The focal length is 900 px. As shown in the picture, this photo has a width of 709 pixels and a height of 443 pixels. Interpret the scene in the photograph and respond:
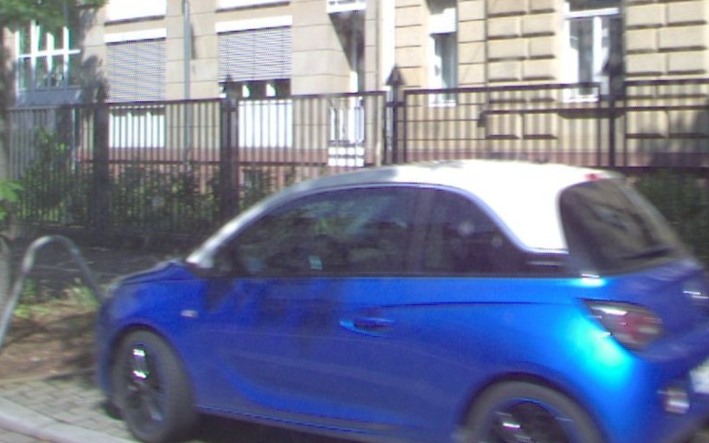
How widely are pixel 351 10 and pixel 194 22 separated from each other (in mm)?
4418

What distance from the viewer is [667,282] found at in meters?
3.87

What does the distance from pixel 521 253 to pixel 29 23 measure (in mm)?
4940

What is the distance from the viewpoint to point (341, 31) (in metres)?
18.2

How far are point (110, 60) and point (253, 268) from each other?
18.5m

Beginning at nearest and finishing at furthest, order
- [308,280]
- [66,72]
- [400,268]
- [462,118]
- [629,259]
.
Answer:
[629,259] < [400,268] < [308,280] < [462,118] < [66,72]

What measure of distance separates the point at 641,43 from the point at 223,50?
9.55 meters

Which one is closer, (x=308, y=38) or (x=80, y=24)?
(x=308, y=38)

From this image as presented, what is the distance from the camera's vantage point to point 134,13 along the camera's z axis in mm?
21657

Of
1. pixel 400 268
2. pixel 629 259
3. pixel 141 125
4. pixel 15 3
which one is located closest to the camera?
pixel 629 259

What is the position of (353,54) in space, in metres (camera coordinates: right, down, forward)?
(0.00, -3.34, 18.50)

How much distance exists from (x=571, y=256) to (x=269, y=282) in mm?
1538

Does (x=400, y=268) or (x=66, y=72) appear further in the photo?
(x=66, y=72)

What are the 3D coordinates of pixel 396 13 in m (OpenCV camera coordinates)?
(0.81, -3.81, 16.85)

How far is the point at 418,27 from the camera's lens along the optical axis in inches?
652

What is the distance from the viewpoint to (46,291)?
8.77m

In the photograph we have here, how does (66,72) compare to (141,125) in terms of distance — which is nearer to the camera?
(141,125)

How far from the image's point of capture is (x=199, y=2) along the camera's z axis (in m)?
20.0

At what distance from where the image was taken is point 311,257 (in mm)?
4904

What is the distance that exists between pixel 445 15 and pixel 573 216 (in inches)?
516

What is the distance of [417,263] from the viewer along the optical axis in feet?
13.6

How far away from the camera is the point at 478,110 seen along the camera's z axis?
15817mm

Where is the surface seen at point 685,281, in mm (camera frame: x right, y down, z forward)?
(1490, 263, 3948)
